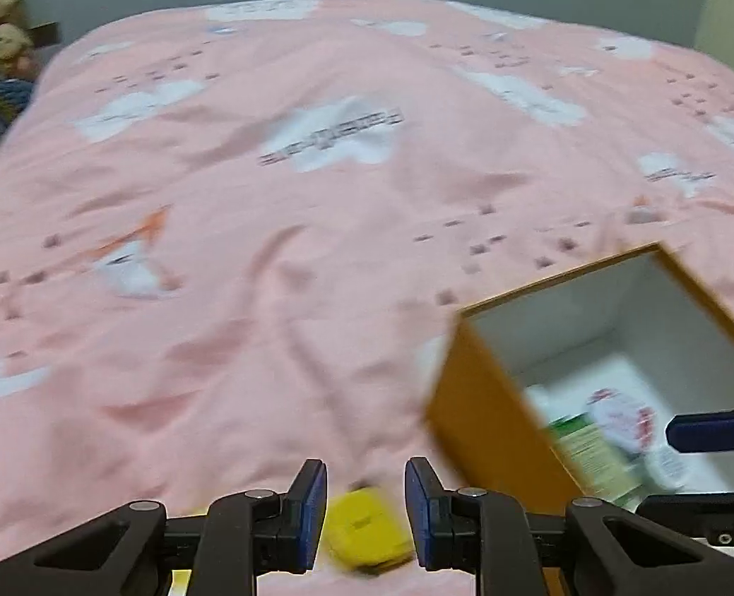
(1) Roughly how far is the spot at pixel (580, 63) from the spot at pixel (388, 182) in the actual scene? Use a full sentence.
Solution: The spot at pixel (580, 63) and the spot at pixel (388, 182) sit about 68.9 cm from each other.
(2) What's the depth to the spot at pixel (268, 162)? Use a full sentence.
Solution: The estimated depth of the spot at pixel (268, 162) from the camera is 58.6 cm.
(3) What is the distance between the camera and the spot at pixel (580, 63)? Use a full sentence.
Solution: The distance between the lens and the spot at pixel (580, 63) is 96.9 cm.
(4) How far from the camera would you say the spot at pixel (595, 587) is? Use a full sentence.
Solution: Measured from the camera, the spot at pixel (595, 587) is 6.8 cm away.
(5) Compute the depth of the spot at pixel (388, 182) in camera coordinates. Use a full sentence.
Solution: In camera coordinates, the spot at pixel (388, 182) has a depth of 57.2 cm.
